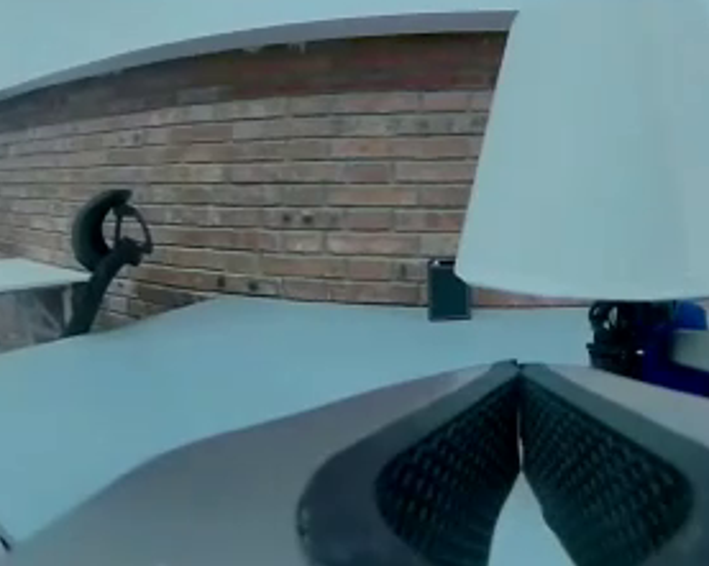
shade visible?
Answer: yes
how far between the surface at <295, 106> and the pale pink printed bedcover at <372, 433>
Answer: not found
